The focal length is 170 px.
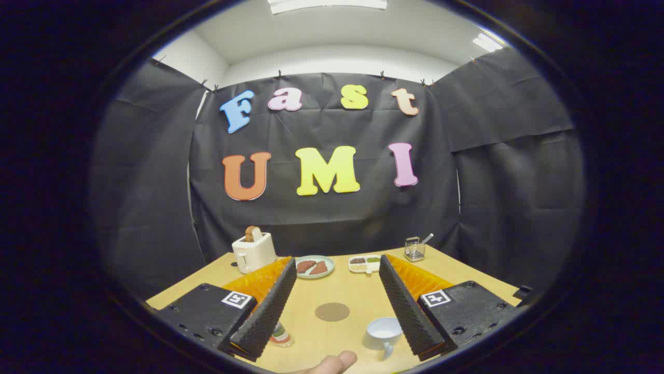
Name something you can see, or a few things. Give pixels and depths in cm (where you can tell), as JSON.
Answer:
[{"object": "white cup", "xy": [383, 334]}, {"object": "plate", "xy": [314, 267], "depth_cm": 62.8}, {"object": "round brown coaster", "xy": [332, 311], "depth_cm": 35.7}, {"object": "wire basket", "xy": [415, 250]}, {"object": "white toaster", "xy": [252, 252], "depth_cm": 55.4}, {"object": "wooden table", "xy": [466, 276], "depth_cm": 40.8}]

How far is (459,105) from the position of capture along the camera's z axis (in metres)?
0.820

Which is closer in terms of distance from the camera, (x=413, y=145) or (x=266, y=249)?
(x=266, y=249)

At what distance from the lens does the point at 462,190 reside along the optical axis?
0.956 metres

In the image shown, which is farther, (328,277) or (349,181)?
(349,181)

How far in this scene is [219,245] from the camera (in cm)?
81.0

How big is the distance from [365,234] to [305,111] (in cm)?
91.7

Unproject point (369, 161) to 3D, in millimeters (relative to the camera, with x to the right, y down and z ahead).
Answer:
(186, -210, 951)

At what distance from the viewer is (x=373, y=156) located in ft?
3.139

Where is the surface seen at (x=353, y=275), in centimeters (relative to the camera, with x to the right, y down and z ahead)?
(6.2, 35.7, 57.7)

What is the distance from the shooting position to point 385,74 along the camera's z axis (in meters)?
1.016

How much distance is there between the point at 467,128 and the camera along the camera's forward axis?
0.823 metres

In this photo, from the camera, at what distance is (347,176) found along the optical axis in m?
0.930

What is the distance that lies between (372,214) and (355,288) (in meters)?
0.514

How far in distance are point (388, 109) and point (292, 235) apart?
108.9 centimetres

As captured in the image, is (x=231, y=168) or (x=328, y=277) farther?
(x=231, y=168)

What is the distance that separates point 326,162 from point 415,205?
1.997 ft

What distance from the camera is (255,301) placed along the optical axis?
6.6cm
